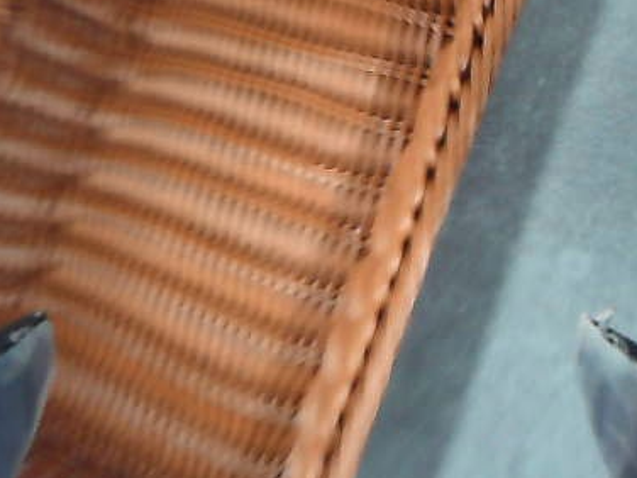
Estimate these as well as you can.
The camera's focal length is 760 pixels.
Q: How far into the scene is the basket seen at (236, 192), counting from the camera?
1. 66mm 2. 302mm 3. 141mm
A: 2
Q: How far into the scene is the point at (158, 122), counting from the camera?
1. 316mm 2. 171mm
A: 1
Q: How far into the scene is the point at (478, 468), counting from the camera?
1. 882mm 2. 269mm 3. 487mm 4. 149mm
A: 2
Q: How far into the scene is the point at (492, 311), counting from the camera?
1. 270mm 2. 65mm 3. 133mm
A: 1
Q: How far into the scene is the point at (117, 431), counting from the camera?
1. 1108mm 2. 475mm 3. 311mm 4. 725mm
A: 3
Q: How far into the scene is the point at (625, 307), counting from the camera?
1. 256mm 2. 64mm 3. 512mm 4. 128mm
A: 1
